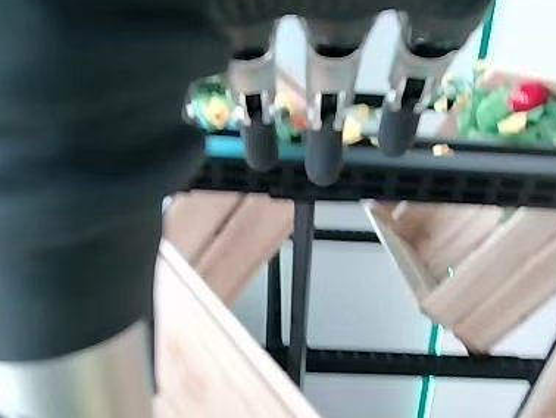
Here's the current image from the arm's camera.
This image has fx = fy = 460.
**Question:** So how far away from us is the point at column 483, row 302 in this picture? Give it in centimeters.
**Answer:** 73.3 cm

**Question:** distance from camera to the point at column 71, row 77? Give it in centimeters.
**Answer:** 4.6 cm

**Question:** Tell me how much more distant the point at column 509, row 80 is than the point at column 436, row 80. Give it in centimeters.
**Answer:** 80.5 cm

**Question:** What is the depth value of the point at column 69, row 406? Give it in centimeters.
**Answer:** 5.8 cm

